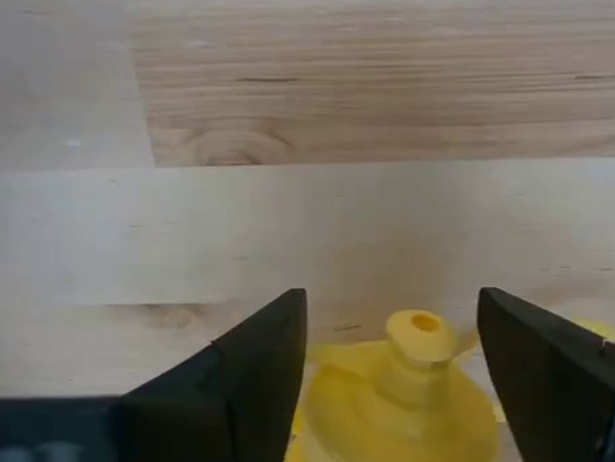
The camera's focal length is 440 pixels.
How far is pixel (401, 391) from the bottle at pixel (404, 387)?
0.001 metres

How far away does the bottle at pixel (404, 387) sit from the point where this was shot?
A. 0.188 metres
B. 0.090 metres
B.

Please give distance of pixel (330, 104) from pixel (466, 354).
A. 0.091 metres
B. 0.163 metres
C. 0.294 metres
A.

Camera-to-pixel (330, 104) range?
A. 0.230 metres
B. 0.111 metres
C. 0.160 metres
B.

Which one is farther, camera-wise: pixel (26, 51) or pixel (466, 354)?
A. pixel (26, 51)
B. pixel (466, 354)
B.

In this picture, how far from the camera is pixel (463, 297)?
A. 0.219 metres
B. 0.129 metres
B.

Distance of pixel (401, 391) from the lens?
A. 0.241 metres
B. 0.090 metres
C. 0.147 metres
B.

